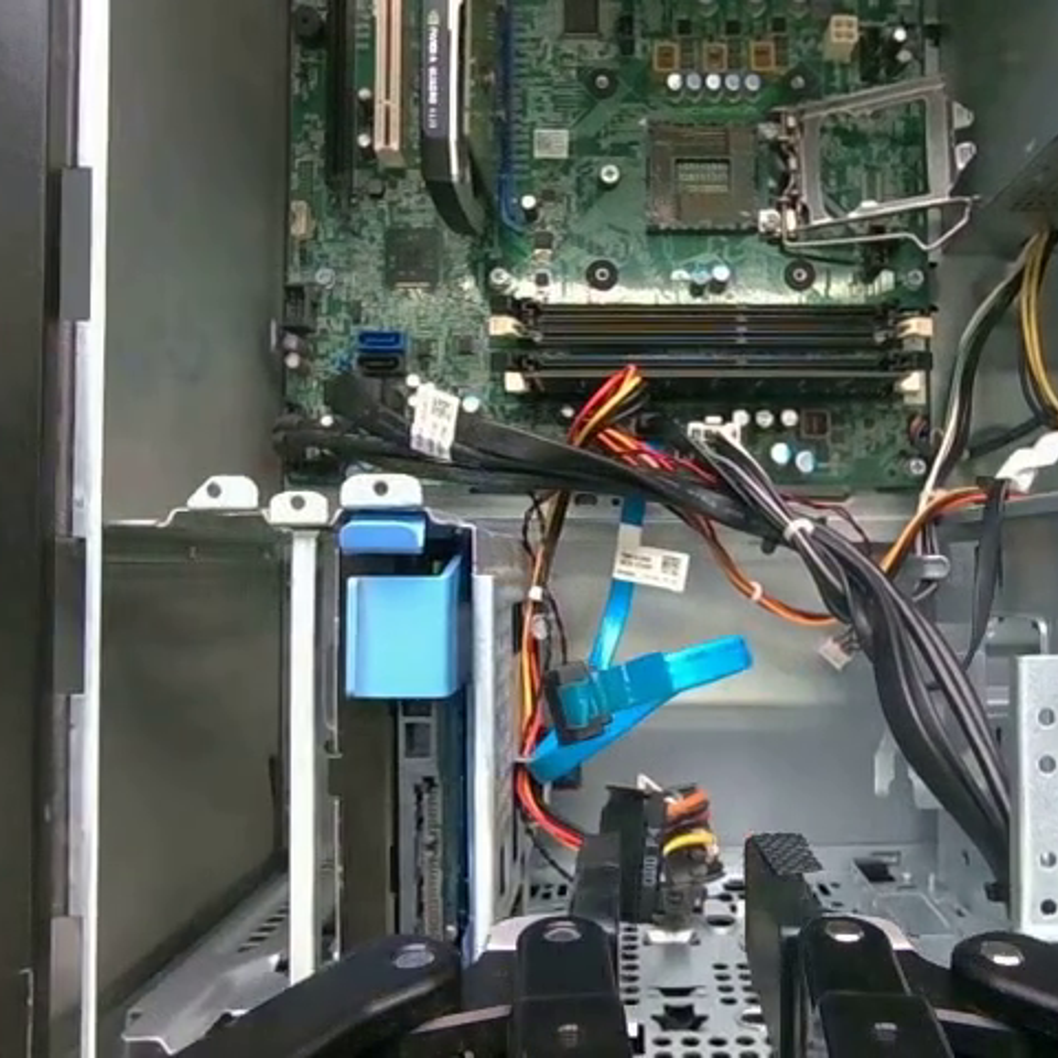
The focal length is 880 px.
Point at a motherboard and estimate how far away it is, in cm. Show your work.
Pixel: (552, 192)
Endpoints: (289, 223), (930, 250)
Apparent size = sqrt((930 - 289)**2 + (250 - 223)**2) = 642 px
Actual size ~ 24.1 cm
Depth = focal length * actual size / apparent size = 880 * 24.1 / 642 = 33.0 cm
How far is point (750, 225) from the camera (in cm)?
33.0
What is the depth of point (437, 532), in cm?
19.4
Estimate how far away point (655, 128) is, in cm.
33.1
